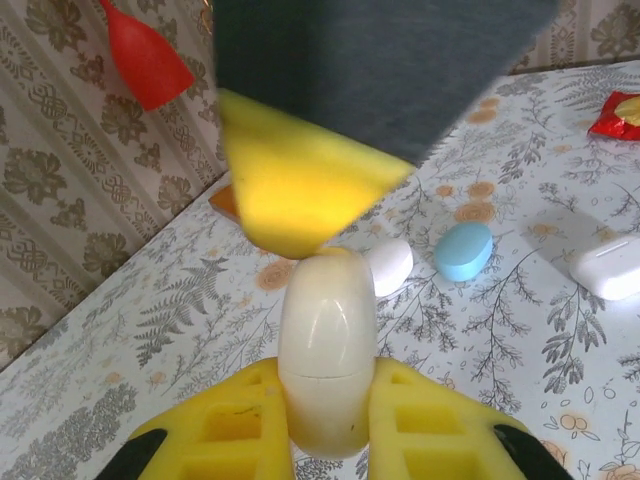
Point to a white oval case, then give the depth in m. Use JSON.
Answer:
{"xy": [327, 320], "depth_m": 0.075}

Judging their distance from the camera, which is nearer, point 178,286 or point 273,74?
point 273,74

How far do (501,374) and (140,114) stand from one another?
578mm

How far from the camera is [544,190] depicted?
39.1cm

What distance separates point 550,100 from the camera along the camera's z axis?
0.517 m

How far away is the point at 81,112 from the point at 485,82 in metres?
0.591

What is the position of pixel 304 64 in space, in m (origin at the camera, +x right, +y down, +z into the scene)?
(-0.003, -0.027, 0.060)

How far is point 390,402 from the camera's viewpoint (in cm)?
6.9

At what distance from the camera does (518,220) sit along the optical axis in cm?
37.1

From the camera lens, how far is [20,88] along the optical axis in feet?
1.513

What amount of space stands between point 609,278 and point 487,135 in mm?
283

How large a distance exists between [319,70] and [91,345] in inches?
19.29

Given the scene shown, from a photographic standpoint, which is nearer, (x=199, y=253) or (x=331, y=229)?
(x=331, y=229)

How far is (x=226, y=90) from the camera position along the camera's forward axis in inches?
2.43

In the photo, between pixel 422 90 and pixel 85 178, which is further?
pixel 85 178

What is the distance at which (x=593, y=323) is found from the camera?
0.272m

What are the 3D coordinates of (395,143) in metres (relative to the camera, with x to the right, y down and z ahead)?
(0.012, -0.016, 0.064)

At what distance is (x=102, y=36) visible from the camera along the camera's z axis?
525 millimetres
